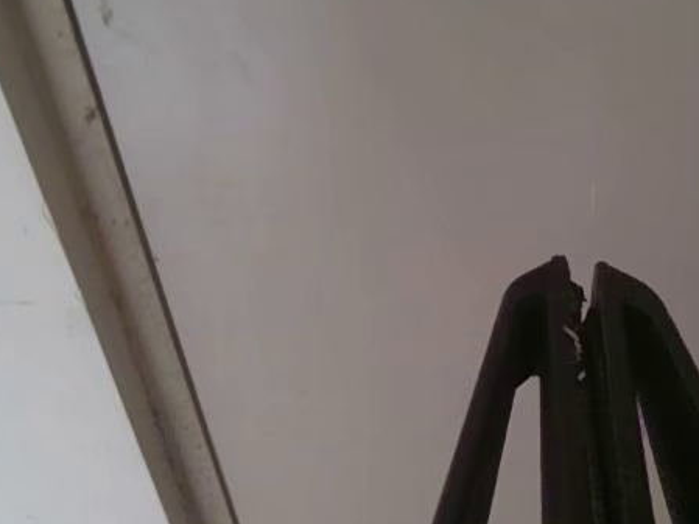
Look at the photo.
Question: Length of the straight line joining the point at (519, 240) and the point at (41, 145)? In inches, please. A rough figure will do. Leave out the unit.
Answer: 10

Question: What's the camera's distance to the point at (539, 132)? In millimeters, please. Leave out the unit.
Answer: 530

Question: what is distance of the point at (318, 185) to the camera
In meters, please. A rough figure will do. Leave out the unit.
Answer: 0.57

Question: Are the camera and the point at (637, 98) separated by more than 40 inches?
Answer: no

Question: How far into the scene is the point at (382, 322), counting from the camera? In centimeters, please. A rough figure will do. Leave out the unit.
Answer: 62

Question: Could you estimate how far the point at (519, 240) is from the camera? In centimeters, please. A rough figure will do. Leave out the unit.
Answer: 57

